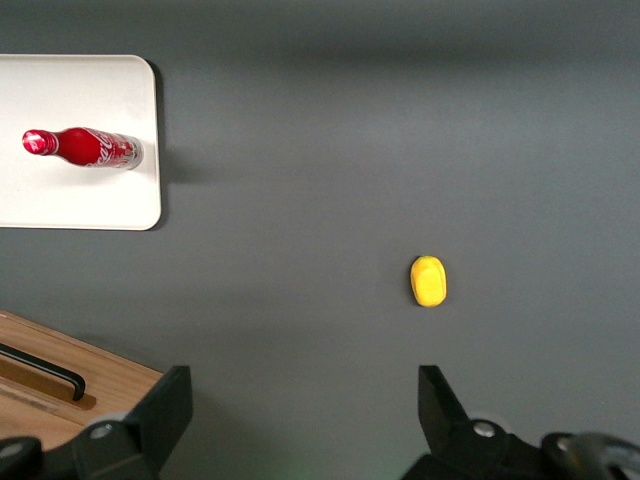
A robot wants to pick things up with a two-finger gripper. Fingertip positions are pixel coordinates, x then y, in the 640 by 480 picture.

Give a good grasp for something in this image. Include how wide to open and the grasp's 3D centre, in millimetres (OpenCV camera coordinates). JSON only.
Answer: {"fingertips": [[61, 123], [61, 166]], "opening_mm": 50, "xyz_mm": [-313, -113, 455]}

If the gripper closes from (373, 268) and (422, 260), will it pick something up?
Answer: No

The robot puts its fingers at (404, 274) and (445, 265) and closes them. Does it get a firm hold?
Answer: Yes

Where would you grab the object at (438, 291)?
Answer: [[403, 282], [448, 275]]

